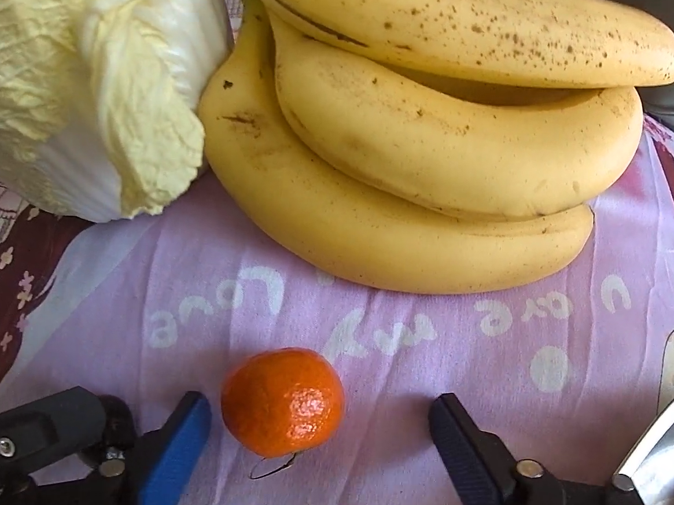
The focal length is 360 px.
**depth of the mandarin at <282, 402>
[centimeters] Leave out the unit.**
9.3

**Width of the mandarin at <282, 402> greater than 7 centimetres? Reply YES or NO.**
NO

